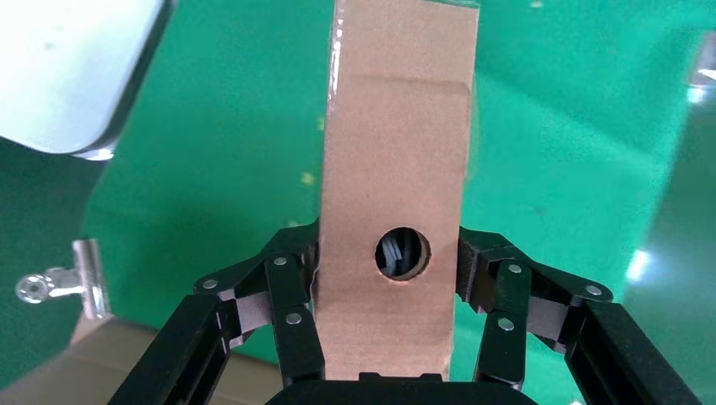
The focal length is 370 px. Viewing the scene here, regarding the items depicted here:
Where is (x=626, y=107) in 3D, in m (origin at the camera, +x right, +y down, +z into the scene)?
(0.322, -0.120, 0.442)

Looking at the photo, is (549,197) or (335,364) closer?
(335,364)

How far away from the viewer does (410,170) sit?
0.128 metres

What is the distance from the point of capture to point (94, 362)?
1.039ft

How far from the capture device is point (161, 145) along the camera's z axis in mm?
378

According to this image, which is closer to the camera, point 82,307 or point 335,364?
point 335,364

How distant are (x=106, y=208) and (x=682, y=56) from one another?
68.7cm

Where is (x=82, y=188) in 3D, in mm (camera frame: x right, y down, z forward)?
(-284, -18, 372)

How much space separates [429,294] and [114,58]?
41.0 centimetres

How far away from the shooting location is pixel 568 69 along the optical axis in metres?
0.431

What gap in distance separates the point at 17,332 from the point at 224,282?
1.353 feet

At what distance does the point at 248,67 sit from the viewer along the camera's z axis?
15.24 inches

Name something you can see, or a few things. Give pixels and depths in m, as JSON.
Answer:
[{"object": "box", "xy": [397, 169], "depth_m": 0.127}]

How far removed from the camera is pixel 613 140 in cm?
44.1

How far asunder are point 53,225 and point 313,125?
28.3cm

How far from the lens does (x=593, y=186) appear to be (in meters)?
0.440

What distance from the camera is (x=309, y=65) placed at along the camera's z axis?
1.293ft
